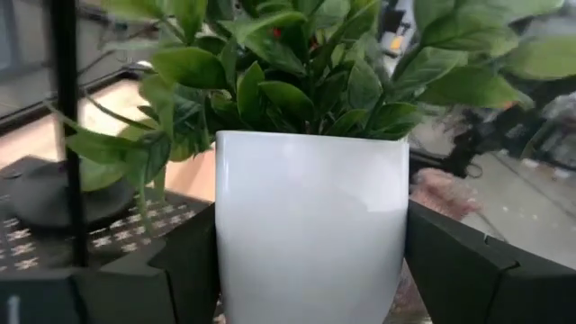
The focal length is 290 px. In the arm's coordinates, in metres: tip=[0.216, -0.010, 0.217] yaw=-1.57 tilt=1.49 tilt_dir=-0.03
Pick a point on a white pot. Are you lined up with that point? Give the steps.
White pot: pixel (310, 226)
Going straight down, the gripper lands at: (317, 215)
Gap right in the image ≈ -0.009 m
Gap up in the image ≈ -0.028 m
Image right, in the arm's axes = (cos(yaw), sin(yaw)) = (cos(-1.57), sin(-1.57)) = (0.001, -1.000)
Image up, in the arm's axes = (-sin(yaw), cos(yaw)) = (1.000, 0.001)
Move = gap right × image right + gap up × image up = -0.009 × (0.001, -1.000) + (-0.028) × (1.000, 0.001) = (-0.028, 0.009) m
New position = tip + move = (0.216, -0.010) + (-0.028, 0.009) = (0.188, -0.001) m
Length of the move = √((-0.028)² + 0.009²) = 0.029 m
Lined up (within 0.02 m)? 0.029 ≥ 0.02, so no
